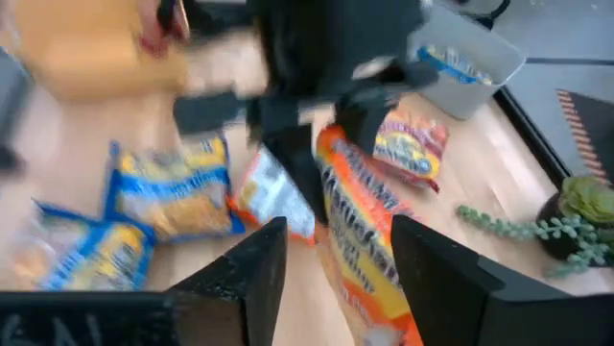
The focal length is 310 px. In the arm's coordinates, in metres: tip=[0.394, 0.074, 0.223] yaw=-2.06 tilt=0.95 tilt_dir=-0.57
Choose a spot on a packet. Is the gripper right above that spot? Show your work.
Packet: at (360, 231)
Spot straight below the gripper: (292, 325)
Offset right in the image ≈ 0.020 m
Offset up in the image ≈ 0.018 m
Image right, in the arm's axes = (cos(yaw), sin(yaw)) = (cos(-2.06), sin(-2.06)) = (-0.470, -0.883)
Image up, in the arm's axes = (-sin(yaw), cos(yaw)) = (0.883, -0.470)
Move = offset right * image right + offset up * image up = 0.020 * (-0.470, -0.883) + 0.018 * (0.883, -0.470) = (0.006, -0.026) m
New position = tip + move = (0.394, 0.074) + (0.006, -0.026) = (0.400, 0.048) m
Length of the move = sqrt(0.006^2 + (-0.026)^2) = 0.027 m
Lined up (within 0.02 m)? 0.027 >= 0.02, so no
